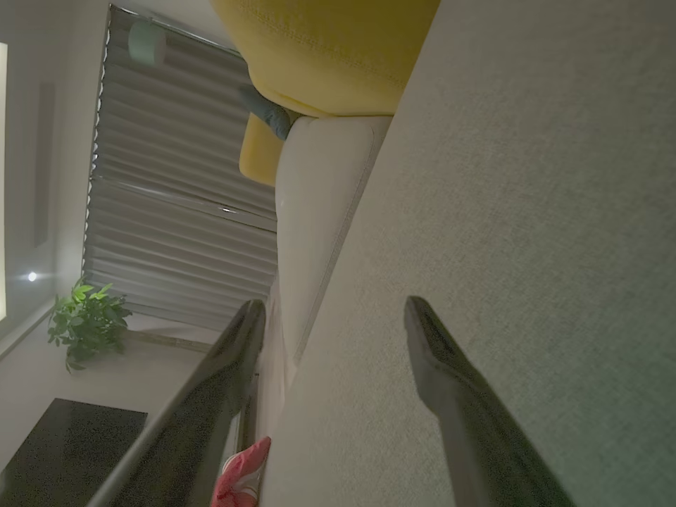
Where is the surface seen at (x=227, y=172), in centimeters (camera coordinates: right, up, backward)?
(-117.7, 85.5, -374.7)

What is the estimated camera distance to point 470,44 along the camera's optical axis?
267mm

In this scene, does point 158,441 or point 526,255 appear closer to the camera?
point 158,441

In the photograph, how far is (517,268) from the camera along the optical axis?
163mm

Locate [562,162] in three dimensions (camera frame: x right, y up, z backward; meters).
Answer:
(0.099, 0.040, -0.157)

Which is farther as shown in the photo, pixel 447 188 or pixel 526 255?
pixel 447 188

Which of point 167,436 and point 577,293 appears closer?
point 167,436

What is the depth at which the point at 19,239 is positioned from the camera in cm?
298.9

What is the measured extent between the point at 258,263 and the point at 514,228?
4089 millimetres

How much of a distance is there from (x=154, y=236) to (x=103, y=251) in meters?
0.594

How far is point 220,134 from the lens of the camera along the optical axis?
141.99 inches

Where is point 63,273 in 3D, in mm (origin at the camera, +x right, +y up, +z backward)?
(-3047, -218, -3711)

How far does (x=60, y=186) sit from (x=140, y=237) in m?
0.870

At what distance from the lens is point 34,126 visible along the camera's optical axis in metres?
2.895

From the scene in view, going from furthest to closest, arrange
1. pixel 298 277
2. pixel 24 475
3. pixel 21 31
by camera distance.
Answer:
1. pixel 21 31
2. pixel 24 475
3. pixel 298 277

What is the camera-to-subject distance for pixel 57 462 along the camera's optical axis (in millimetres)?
2161

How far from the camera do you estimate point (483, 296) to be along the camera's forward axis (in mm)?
178

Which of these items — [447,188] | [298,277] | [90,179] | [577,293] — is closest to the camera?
[577,293]

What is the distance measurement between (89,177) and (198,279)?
1497 mm

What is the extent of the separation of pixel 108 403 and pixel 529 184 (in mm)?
3611

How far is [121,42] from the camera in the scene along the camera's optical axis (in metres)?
3.213

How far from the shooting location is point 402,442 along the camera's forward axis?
0.672 ft

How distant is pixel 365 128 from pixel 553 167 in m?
0.565
